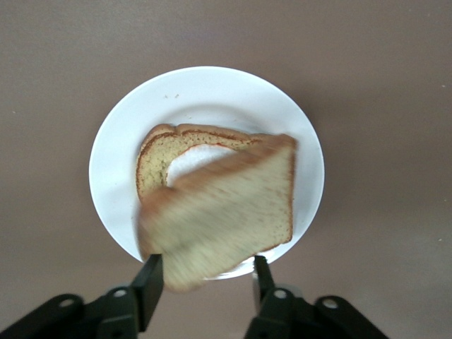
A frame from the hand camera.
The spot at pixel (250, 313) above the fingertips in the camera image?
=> no
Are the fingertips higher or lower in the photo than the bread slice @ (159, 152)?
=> lower
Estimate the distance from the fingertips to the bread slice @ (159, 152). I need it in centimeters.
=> 12.6
